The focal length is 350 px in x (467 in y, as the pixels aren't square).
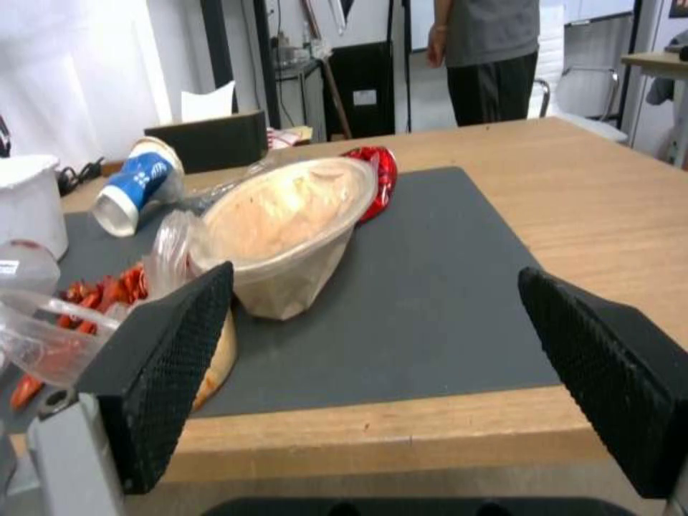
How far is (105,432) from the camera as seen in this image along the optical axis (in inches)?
2.53

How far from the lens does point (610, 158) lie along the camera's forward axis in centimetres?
49.4

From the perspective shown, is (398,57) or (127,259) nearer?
(127,259)

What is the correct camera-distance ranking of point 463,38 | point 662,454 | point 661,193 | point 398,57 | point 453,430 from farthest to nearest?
point 398,57 > point 463,38 > point 661,193 > point 453,430 > point 662,454

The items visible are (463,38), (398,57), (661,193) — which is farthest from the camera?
(398,57)

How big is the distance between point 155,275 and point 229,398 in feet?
0.255

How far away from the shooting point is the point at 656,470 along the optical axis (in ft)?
0.232

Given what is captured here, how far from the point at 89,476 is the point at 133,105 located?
0.840 metres

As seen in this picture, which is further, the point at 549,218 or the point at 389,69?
the point at 389,69

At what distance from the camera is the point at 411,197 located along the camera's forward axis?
470 mm

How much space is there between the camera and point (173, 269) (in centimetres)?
20.6

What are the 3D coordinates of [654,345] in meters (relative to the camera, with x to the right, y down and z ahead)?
(0.069, 0.014, 0.077)

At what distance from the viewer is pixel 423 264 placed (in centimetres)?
33.6

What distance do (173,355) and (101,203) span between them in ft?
1.621

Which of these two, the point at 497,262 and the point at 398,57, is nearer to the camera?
the point at 497,262

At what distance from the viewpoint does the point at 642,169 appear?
45.0 cm

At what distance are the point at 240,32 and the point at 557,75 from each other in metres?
2.051

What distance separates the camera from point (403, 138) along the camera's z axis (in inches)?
29.33

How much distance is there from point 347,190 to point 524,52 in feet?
3.185

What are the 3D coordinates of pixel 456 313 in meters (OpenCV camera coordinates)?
(0.087, 0.032, 0.273)

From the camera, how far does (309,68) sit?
201.1cm

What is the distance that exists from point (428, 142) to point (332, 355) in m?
0.529

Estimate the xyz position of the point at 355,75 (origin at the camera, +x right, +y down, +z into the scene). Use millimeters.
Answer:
(79, -1050, 2634)
